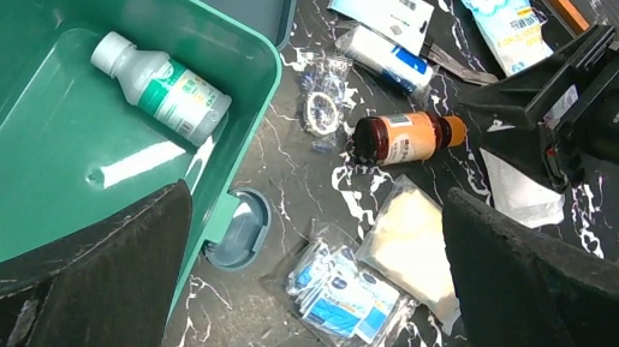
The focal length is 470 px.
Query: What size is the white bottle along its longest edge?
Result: 9.9 centimetres
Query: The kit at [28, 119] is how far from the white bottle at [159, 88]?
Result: 9.9 centimetres
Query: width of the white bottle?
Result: 4.2 centimetres
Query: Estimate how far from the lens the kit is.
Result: 33.5 centimetres
